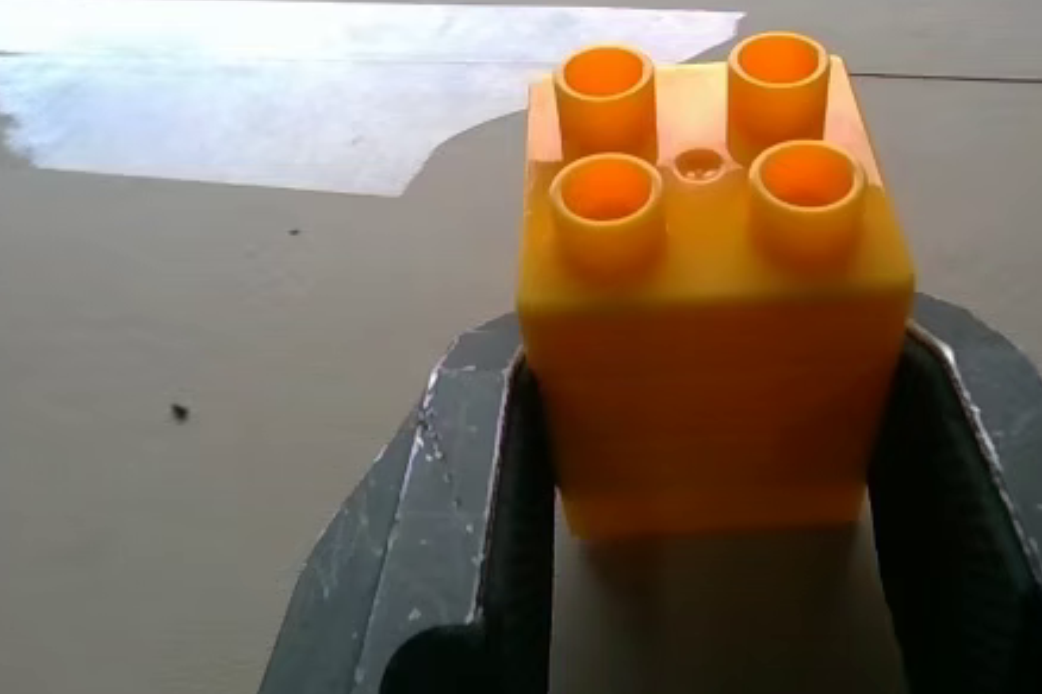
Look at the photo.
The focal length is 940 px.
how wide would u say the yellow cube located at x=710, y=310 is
1.2 inches
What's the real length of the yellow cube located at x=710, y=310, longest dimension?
1.9 inches
